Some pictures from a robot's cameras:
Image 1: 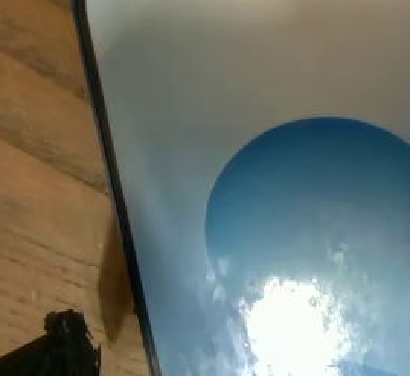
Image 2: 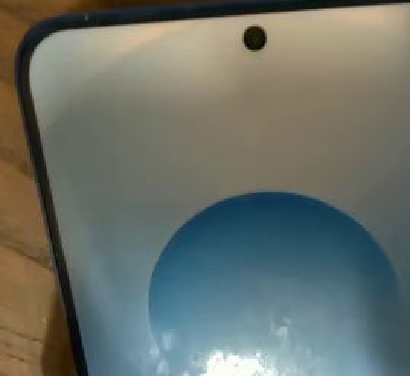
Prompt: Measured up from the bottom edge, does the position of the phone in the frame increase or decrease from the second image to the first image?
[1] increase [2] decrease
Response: [1] increase

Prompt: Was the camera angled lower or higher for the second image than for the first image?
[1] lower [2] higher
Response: [2] higher

